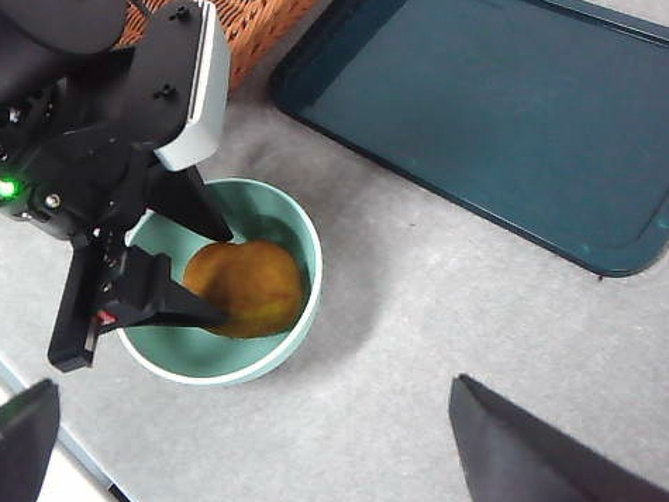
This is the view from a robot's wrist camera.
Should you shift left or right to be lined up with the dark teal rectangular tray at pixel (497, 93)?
Right, I think.

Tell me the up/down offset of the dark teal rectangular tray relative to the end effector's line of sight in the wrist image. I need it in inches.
0.6 inches up relative to the gripper axis.

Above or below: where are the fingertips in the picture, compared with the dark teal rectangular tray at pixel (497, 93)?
The fingertips appear below the dark teal rectangular tray at pixel (497, 93) in the picture.

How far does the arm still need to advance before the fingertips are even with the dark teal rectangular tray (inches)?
Roughly 11.9 inches.

